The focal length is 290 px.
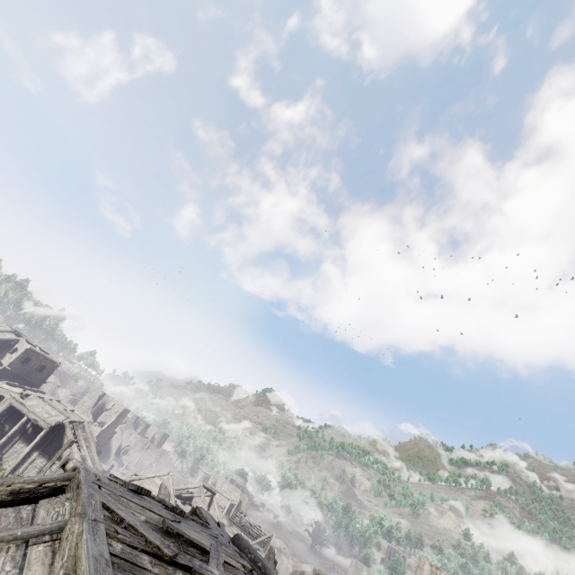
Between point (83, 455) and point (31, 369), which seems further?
point (31, 369)

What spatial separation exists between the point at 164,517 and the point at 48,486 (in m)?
2.71

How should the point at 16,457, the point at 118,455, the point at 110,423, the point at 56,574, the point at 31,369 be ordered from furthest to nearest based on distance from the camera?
the point at 118,455 > the point at 110,423 > the point at 31,369 > the point at 16,457 > the point at 56,574

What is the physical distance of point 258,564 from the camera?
9484mm

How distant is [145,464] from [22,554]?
300ft

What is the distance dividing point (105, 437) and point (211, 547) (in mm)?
55198

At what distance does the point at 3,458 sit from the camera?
1088 inches

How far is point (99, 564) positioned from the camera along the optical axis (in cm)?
403

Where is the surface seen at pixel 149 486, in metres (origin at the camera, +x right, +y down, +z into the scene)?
(-15.63, 22.56, 32.59)

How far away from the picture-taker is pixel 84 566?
3.89m

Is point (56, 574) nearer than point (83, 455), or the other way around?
point (56, 574)

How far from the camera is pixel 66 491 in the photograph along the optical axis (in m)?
6.46

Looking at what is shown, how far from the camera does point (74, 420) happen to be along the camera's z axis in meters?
31.4

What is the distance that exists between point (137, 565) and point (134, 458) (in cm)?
9163

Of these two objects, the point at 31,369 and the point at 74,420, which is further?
the point at 31,369

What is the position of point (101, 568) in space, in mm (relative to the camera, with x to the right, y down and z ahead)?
(-2582, 3889, 3982)

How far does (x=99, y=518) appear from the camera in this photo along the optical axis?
5.14 metres

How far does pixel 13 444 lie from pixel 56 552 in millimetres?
35312

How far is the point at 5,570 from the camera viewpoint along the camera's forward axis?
393 centimetres

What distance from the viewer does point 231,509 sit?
6169 centimetres

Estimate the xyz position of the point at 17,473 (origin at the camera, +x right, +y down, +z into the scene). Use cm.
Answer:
(-2506, 1731, 2669)

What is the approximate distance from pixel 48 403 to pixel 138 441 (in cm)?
5665

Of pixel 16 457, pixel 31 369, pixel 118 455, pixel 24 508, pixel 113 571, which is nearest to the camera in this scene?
pixel 113 571
